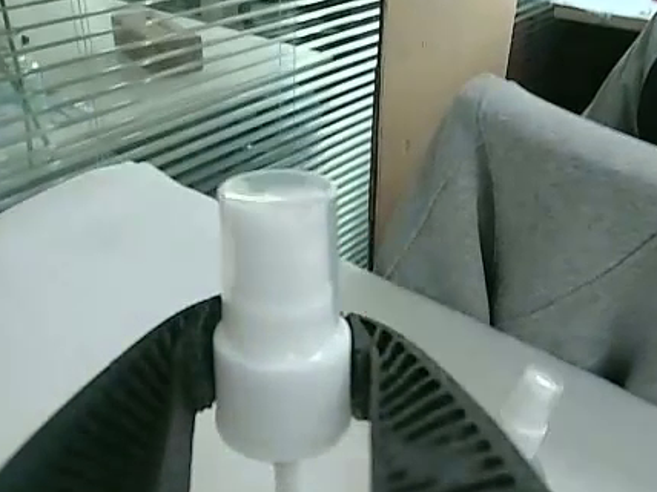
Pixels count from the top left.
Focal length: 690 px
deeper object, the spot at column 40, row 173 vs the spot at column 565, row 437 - the spot at column 40, row 173
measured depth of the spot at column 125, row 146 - 85.5 cm
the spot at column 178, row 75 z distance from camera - 87.7 cm
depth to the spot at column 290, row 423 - 12.4 cm
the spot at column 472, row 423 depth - 9.9 cm
